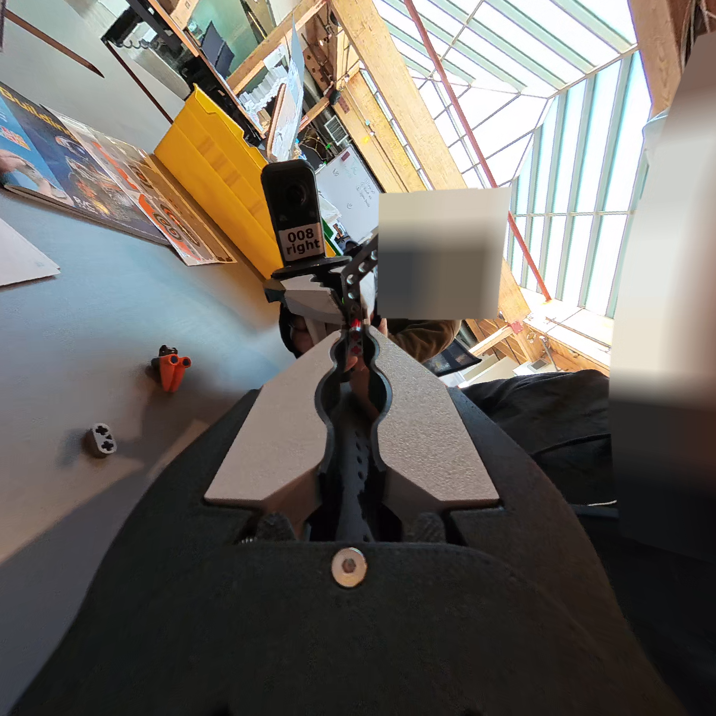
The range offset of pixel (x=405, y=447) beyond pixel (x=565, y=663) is 3.5 cm.
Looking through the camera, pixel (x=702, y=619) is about 18.1 cm away.
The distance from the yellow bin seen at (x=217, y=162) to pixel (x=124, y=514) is 45.0 cm.
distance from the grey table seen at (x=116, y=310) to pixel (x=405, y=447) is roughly 21.3 cm
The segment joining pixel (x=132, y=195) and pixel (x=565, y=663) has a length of 40.3 cm.
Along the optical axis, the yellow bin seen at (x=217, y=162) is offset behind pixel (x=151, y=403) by 24.0 cm.
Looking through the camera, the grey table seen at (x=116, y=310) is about 19.5 cm away.
